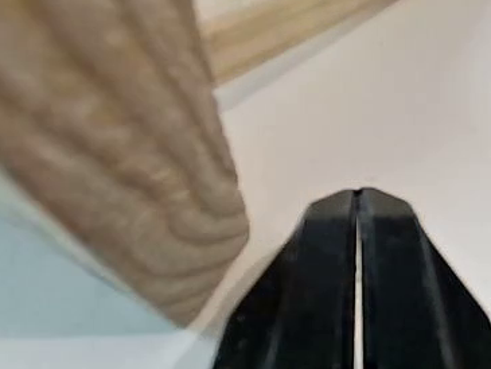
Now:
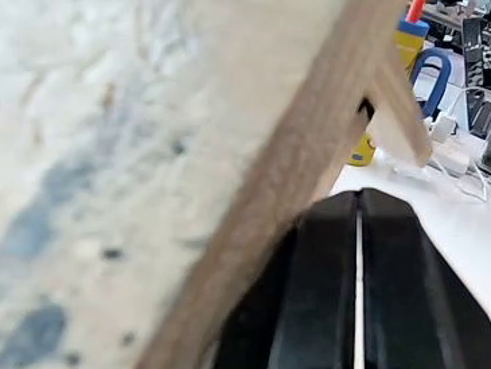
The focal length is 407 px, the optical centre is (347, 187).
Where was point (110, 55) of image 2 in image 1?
out of view
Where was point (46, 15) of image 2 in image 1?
out of view
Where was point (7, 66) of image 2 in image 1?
out of view
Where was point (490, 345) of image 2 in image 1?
on the gripper
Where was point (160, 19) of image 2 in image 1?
out of view
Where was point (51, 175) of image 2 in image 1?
out of view
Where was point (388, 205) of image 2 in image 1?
on the gripper
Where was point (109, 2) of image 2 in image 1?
out of view
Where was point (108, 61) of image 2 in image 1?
out of view
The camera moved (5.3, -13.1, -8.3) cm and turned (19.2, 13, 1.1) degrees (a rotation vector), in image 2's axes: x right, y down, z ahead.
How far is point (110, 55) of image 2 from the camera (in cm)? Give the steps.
In image 1: out of view, so can't triangulate
Depth by eye ≈ 6.5 cm
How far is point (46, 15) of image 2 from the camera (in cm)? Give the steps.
In image 1: out of view, so can't triangulate
Depth by eye ≈ 6.5 cm
